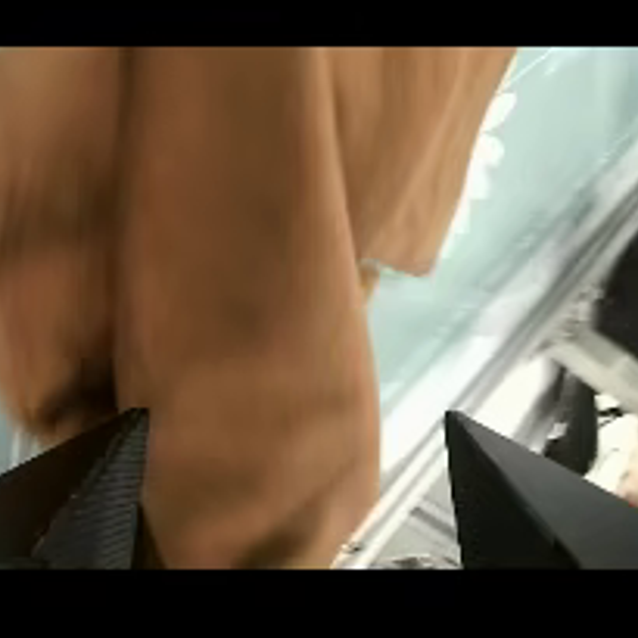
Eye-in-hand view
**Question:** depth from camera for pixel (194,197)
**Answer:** ~20.8 centimeters

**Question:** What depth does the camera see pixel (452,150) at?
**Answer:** ~32.2 centimeters

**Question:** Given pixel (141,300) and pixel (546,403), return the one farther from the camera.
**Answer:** pixel (546,403)

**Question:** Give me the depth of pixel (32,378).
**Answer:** ~19.2 centimeters

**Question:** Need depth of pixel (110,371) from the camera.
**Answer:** ~21.3 centimeters

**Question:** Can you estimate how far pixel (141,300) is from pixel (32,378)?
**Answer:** ~3.5 centimeters

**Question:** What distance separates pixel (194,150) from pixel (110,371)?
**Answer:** ~6.7 centimeters

